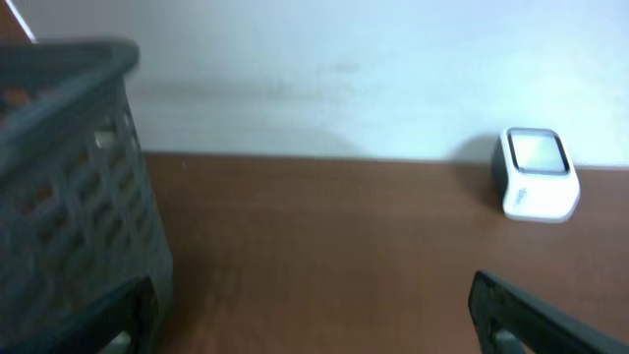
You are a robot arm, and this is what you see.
Input: Teleop check — nudging the hand 2 in forward, would it still be short of the grey basket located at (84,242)? Return a boolean.
Output: True
Input: Find the left/right offset of the grey basket relative to the tips of the gripper. Measure in inches. Roughly is fine. Answer in a sentence.
Output: With respect to the gripper tips, the lateral displacement of the grey basket is 6 in left.
